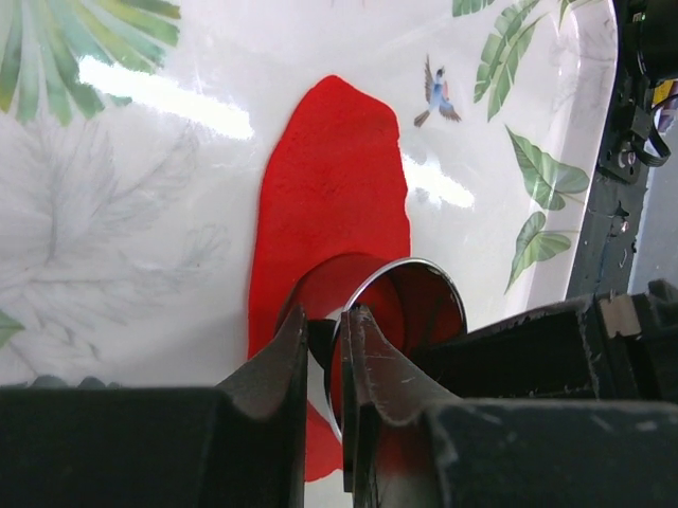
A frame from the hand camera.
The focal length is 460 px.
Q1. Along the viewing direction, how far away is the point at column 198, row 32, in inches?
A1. 5.5 inches

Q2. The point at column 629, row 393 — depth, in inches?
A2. 4.5 inches

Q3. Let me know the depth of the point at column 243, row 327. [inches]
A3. 6.3 inches

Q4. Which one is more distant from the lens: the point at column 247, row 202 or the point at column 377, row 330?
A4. the point at column 247, row 202

